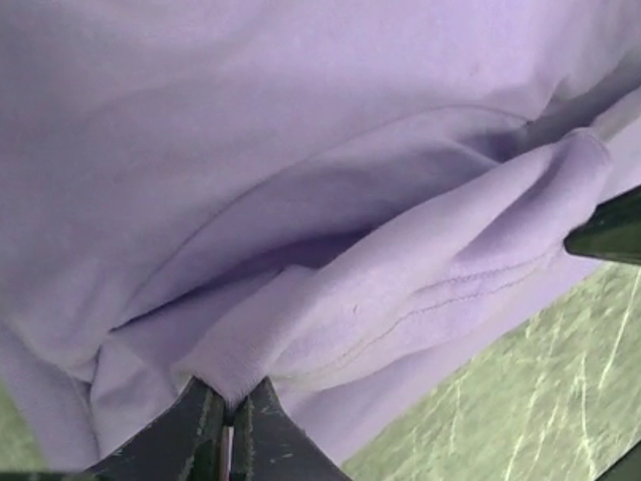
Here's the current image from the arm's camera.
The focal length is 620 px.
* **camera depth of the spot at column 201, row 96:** 192 mm
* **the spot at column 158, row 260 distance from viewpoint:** 192 mm
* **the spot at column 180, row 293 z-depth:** 198 mm
